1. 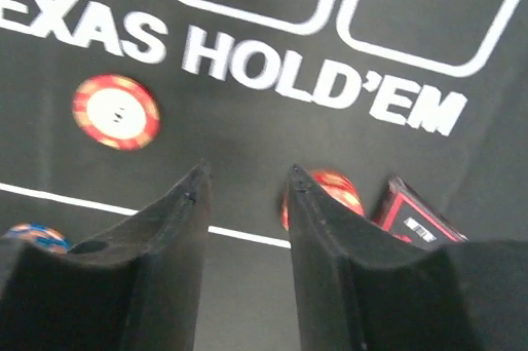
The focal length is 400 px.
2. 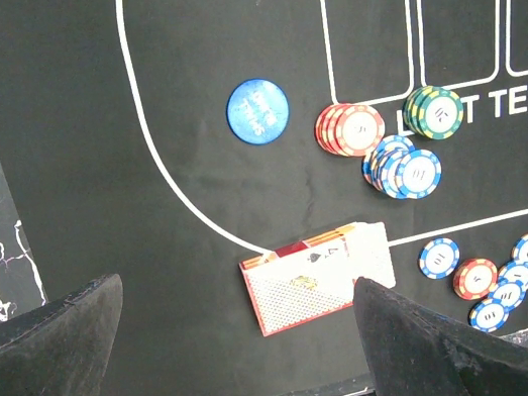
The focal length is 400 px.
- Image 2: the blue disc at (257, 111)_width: 5 centimeters.
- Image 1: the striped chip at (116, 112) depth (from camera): 20 centimeters.
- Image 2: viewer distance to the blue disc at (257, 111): 31 centimeters.
